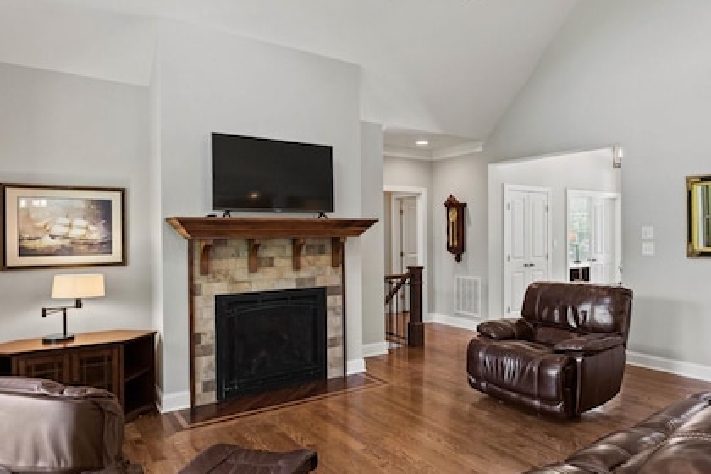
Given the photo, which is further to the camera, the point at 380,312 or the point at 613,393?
the point at 380,312

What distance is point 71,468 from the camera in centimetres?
132

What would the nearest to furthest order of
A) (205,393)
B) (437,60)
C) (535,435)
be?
(535,435), (205,393), (437,60)

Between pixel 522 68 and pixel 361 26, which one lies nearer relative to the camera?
pixel 361 26

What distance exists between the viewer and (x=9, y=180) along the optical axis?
4.54 m

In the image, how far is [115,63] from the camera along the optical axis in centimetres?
475

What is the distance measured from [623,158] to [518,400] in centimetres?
301

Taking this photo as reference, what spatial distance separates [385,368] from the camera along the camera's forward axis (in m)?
5.42

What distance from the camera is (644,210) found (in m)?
5.09

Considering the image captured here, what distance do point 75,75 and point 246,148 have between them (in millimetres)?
1593

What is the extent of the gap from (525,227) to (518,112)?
5.93ft

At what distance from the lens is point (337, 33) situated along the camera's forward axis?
4.92 meters

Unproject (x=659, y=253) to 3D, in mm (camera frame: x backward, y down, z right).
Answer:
(-4951, 166, 3137)

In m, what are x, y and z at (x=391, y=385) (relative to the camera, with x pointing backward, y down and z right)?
(-4.82, 1.38, 0.36)

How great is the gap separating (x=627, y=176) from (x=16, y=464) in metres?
5.53

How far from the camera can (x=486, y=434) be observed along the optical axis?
353cm

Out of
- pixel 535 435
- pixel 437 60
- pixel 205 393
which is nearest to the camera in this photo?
pixel 535 435

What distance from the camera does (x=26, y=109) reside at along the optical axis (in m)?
4.62

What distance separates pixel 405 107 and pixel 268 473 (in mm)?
4669

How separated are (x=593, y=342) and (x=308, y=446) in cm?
219

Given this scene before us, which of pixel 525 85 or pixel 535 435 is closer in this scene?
pixel 535 435

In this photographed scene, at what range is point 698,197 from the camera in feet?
15.1

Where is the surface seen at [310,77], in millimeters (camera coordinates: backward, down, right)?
(-5086, -1558, -409)
